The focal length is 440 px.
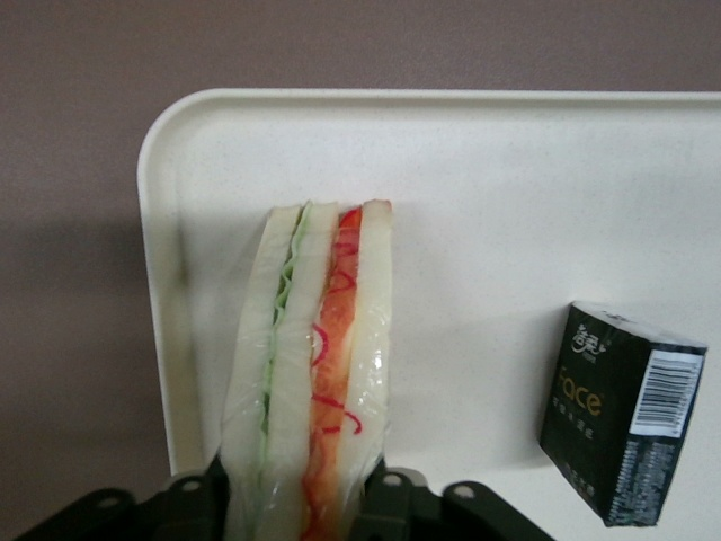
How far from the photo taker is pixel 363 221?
6.37 inches

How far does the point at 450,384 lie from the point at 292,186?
11.4 centimetres

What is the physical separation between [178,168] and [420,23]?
0.114m

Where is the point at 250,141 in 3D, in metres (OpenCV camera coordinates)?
(-0.046, -0.055, 0.177)

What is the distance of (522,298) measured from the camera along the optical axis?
0.199m

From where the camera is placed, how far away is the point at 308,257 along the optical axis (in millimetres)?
149

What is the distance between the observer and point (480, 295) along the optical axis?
197mm

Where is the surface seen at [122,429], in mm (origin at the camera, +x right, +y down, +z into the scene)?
(-109, 69, 196)

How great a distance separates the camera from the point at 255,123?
0.576ft

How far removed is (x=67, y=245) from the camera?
0.589 ft

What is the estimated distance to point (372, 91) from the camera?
6.87 inches

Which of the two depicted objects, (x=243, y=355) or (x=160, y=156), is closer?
(x=243, y=355)

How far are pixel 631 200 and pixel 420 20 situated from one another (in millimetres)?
121

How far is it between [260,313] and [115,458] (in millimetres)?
126

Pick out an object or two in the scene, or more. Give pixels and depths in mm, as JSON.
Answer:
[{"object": "sandwich", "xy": [310, 372], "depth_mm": 119}, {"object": "cream tray", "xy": [507, 169], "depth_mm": 188}]

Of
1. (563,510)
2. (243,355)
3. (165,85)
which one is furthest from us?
(563,510)

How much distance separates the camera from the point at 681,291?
0.673 ft

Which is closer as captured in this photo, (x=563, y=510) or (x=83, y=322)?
(x=83, y=322)
